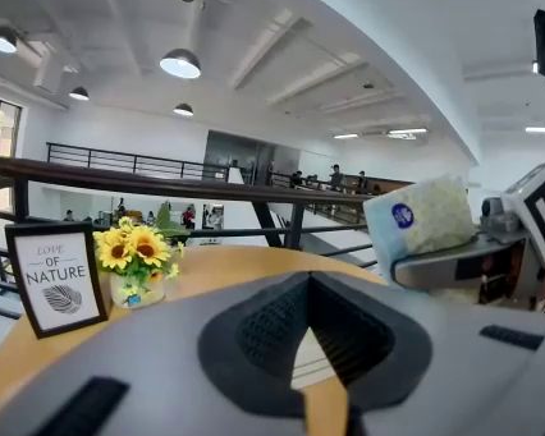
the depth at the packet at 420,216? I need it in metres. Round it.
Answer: 0.14 metres.
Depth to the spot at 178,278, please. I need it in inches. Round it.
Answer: 21 inches.
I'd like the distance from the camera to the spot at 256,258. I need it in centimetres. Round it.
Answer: 73 centimetres.
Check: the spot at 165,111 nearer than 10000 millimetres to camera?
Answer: Yes.
